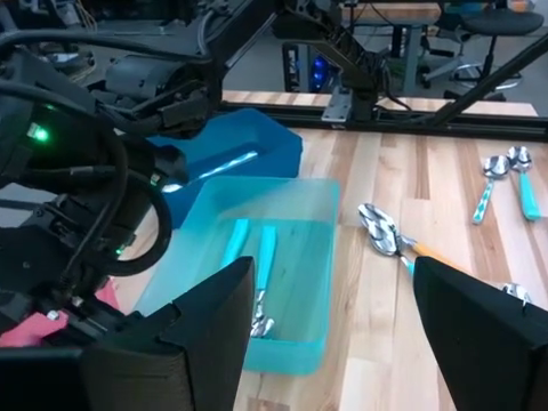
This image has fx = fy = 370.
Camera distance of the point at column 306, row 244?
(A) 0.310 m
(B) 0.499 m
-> B
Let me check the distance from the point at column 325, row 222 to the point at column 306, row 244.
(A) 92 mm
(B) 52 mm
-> B
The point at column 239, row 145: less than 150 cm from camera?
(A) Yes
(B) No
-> A
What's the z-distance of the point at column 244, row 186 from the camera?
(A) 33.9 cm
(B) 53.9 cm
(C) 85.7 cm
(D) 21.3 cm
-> B
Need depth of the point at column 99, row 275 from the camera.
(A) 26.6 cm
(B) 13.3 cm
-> A
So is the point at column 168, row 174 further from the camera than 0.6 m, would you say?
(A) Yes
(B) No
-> B
